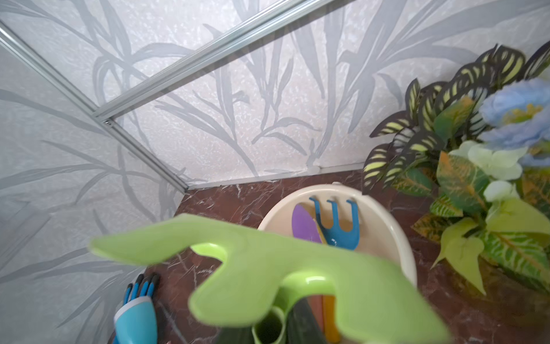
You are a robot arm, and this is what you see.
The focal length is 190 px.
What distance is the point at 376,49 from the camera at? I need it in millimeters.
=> About 369 mm
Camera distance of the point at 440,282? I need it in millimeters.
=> About 338 mm
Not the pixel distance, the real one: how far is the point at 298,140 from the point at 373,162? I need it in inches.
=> About 13.1 in
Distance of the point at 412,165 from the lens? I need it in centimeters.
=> About 25.0 cm
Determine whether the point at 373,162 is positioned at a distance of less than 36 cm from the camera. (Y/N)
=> Y
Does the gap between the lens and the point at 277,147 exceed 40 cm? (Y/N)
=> Y
